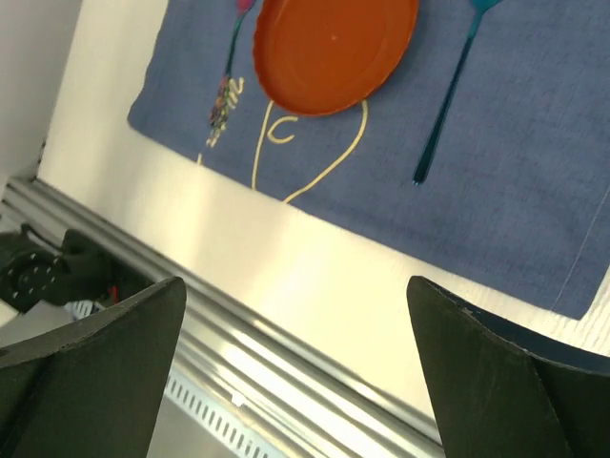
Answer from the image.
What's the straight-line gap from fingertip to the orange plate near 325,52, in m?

0.303 metres

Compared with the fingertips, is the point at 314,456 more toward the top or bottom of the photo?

bottom

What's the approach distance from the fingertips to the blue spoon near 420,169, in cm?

17.5 centimetres

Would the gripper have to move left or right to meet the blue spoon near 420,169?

right

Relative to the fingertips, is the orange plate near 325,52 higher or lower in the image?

higher

